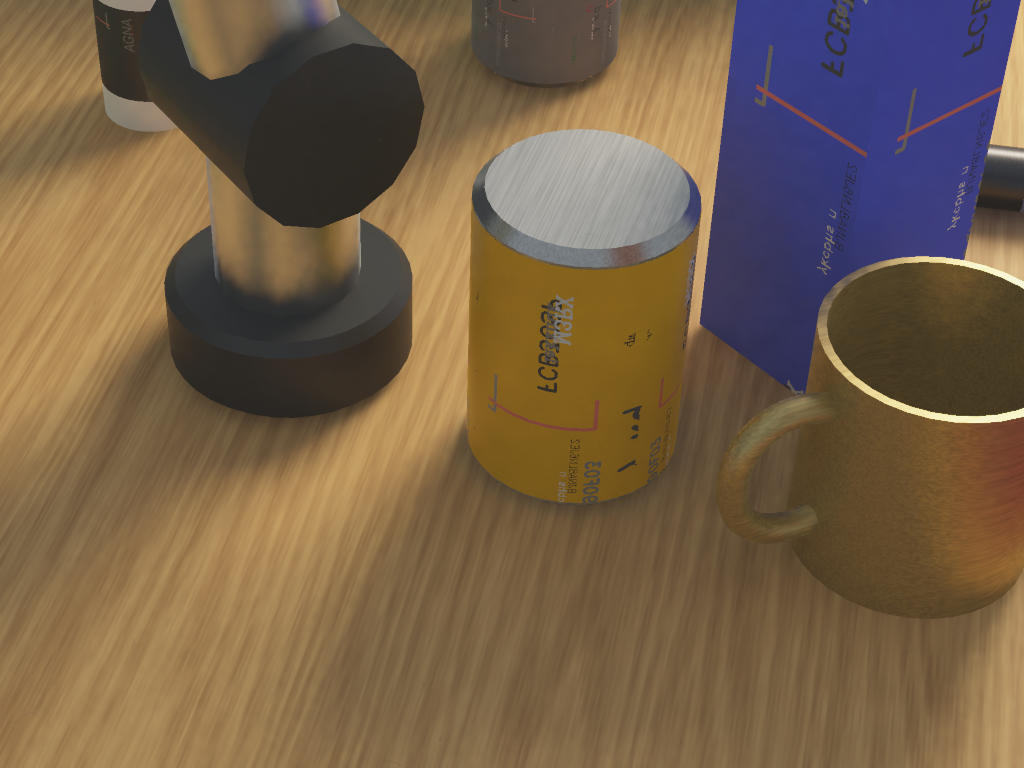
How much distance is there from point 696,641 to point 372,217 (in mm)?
252

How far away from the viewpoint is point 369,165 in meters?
0.691

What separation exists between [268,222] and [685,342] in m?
0.147

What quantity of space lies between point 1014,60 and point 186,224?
0.384 metres

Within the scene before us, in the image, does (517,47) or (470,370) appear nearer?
(470,370)

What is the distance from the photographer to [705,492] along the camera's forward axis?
2.359 feet

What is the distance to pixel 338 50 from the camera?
0.655 meters

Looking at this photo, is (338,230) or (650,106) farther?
(650,106)

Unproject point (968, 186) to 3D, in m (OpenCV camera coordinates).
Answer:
(0.161, -0.070, 0.732)

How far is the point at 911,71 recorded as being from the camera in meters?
0.668

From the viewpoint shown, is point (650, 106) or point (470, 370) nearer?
point (470, 370)

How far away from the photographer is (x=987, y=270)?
2.225ft

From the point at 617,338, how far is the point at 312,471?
12.7cm

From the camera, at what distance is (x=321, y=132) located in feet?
2.200

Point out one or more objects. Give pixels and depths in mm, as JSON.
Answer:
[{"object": "mug", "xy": [891, 464], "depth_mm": 639}]

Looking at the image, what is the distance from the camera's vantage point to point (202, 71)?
0.671m

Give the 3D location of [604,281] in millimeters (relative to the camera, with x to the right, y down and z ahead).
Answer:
(29, -32, 644)

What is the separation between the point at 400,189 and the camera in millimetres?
849
